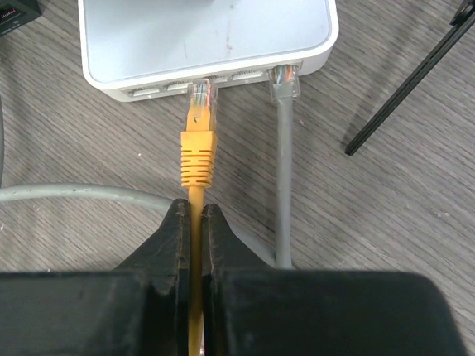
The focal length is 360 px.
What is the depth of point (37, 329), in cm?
3.1
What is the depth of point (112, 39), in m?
0.15
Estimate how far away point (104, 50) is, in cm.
14.6
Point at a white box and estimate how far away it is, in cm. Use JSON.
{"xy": [164, 39], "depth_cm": 14.2}
